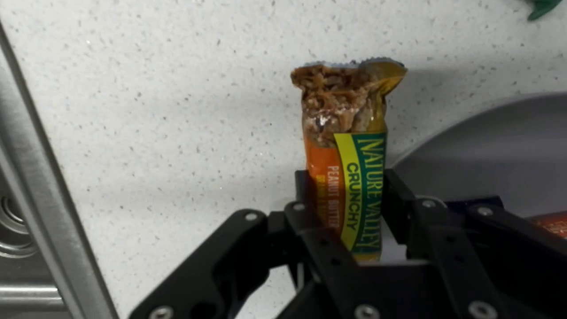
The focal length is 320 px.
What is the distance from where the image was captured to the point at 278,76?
205mm

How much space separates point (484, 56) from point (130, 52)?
0.22 m

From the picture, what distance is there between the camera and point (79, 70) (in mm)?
208

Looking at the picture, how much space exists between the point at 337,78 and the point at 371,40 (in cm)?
6.7

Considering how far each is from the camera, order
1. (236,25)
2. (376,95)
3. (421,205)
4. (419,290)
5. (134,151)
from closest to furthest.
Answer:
(419,290) → (421,205) → (376,95) → (236,25) → (134,151)

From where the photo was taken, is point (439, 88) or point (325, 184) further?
point (439, 88)

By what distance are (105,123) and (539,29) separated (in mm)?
279

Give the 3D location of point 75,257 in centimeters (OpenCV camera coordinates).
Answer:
(-18.0, 8.7, 27.7)

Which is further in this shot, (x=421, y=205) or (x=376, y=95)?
(x=376, y=95)

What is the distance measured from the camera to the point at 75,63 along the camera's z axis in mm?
206

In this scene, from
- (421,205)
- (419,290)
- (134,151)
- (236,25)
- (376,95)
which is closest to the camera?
(419,290)

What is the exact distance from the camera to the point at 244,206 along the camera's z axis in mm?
249

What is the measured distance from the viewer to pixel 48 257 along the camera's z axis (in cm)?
27.9

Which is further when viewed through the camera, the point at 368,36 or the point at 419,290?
the point at 368,36

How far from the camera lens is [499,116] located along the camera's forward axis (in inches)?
8.08

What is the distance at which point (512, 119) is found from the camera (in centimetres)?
20.7

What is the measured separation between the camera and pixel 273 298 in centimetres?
29.1

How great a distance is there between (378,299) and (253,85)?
16.2 centimetres

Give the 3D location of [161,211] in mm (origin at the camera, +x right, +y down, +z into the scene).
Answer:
(-98, 43, 254)

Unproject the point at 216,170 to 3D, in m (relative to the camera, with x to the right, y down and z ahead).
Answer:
(-0.051, 0.011, 0.236)

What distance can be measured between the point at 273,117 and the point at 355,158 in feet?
0.27

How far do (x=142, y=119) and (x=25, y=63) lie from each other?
0.08 m

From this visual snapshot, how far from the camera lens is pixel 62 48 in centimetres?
20.2
